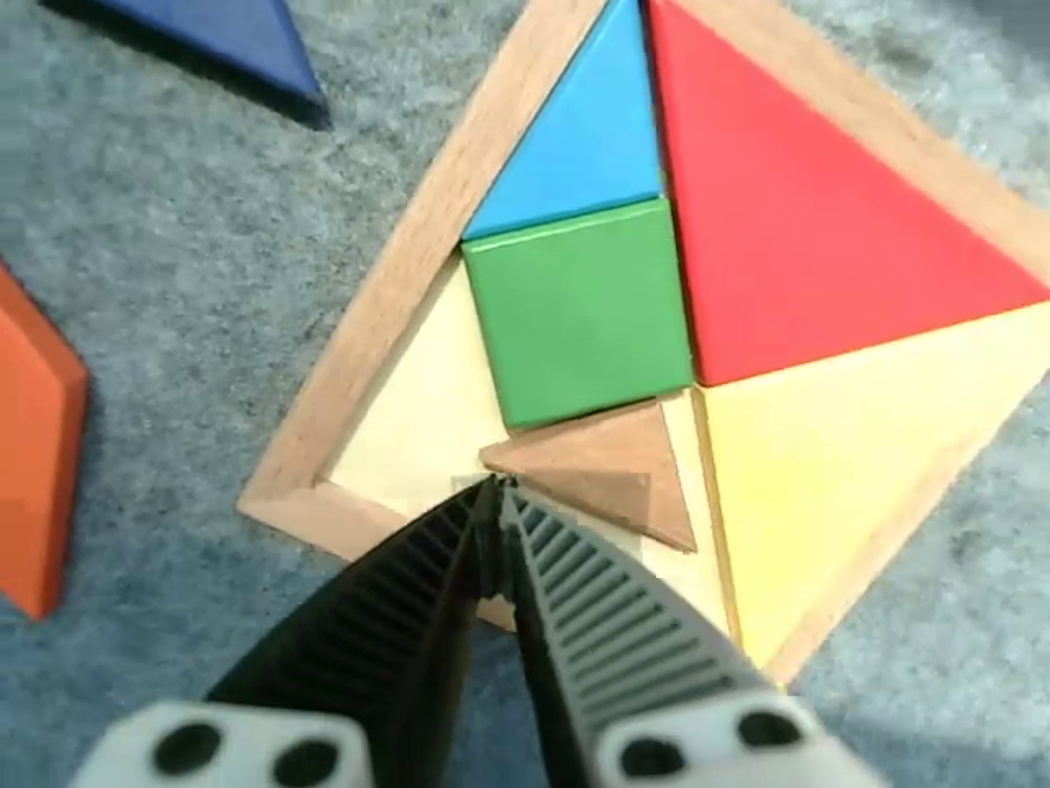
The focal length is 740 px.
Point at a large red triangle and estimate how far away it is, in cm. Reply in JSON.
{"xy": [817, 255], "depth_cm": 13.2}
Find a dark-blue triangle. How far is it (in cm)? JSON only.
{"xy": [241, 41], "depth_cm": 10.9}
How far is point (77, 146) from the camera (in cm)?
11.8
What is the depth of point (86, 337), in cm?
12.8
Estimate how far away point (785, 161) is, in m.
0.126
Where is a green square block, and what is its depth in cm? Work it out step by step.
Location: (578, 296)
Endpoints: (485, 337), (681, 292)
Apparent size = √((681 - 485)² + (337 - 292)²) = 201 px
Physical size ≈ 3.5 cm
Distance from the camera = focal length × physical size / apparent size = 740 × 3.5 / 201 = 12.9 cm
